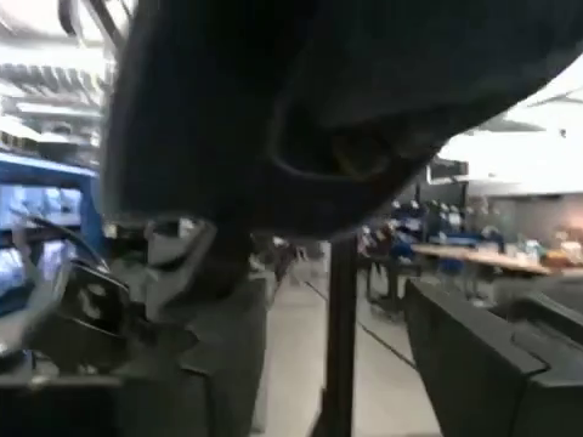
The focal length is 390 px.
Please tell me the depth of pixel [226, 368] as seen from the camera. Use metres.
0.067

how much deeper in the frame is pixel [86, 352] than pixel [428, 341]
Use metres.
0.142

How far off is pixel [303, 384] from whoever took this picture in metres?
3.261

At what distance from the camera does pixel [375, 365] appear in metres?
3.714

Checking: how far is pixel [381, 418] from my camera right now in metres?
2.743

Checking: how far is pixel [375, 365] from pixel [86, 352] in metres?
3.840

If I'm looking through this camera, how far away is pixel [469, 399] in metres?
0.072

